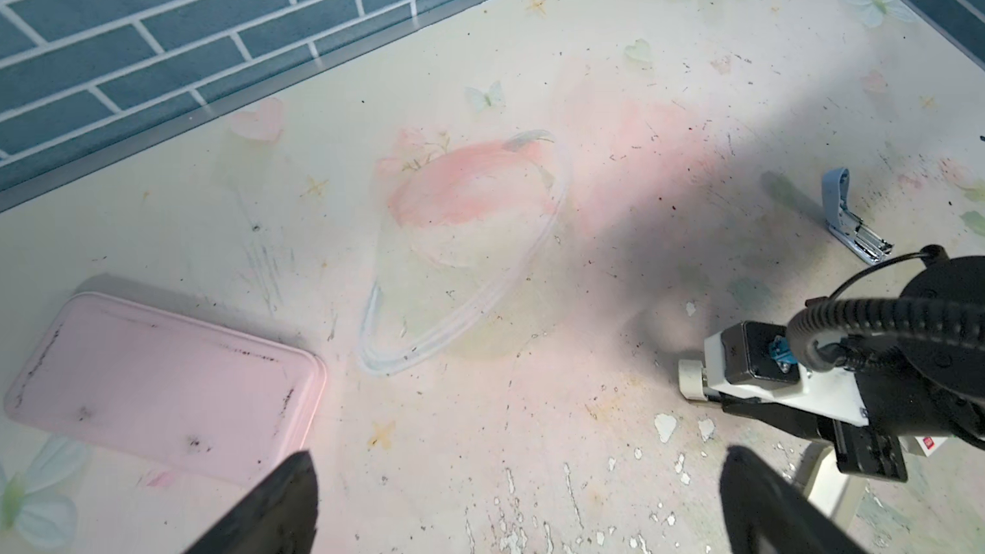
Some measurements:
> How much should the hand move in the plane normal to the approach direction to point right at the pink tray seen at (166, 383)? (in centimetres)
left: 25.3 centimetres, then down: 15.8 centimetres
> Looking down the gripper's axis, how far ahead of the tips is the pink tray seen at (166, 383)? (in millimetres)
176 millimetres
